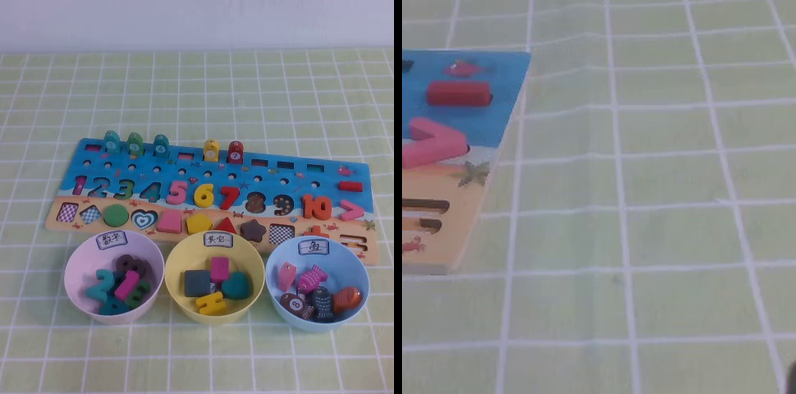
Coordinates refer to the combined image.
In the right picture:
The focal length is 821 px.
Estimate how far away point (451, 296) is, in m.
0.328
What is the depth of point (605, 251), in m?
0.339
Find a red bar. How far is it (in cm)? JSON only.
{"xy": [458, 92], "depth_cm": 42.8}
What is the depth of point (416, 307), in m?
0.325
